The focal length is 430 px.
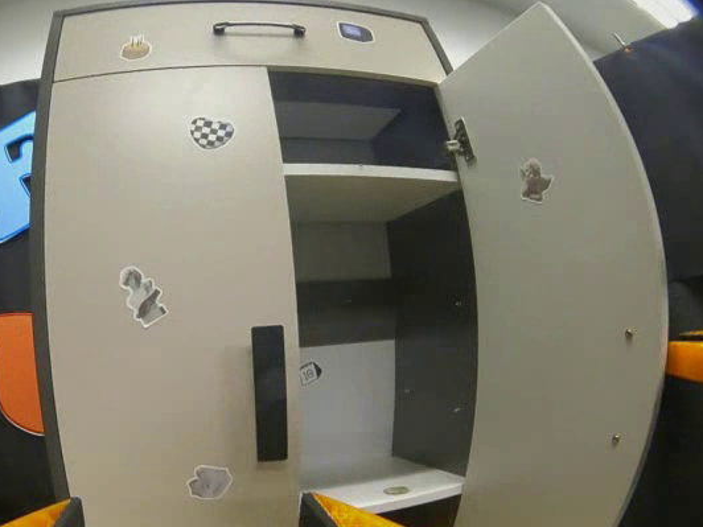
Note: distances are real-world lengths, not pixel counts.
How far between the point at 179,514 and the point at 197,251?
0.327 meters

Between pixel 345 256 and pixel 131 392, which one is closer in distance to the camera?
pixel 131 392

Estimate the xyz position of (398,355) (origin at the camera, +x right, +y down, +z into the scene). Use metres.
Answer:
(0.083, 0.168, 0.691)

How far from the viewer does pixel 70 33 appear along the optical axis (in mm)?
381

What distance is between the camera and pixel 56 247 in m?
0.344

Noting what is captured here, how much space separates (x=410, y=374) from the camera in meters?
0.648

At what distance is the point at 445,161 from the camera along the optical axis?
22.84 inches

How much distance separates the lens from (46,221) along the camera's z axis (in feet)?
1.127

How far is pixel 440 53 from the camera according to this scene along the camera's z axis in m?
0.606

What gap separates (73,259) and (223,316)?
168 mm

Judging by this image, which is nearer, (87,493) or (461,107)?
(87,493)

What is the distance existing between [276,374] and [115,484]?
8.67 inches

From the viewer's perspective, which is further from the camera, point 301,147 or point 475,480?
point 301,147

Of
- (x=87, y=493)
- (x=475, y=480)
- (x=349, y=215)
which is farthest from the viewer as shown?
(x=349, y=215)

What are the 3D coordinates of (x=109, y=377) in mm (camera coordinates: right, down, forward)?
(-232, 125, 347)

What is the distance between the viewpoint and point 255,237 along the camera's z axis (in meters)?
0.433

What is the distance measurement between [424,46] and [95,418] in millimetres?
733

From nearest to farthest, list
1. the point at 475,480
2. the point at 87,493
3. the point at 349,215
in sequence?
the point at 87,493 < the point at 475,480 < the point at 349,215

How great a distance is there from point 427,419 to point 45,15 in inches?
71.44

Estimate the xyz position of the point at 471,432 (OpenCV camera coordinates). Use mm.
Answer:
(175, 238, 511)

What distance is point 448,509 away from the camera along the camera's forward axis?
0.504 m

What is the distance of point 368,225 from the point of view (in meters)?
0.722

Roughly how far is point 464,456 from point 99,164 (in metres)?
0.606
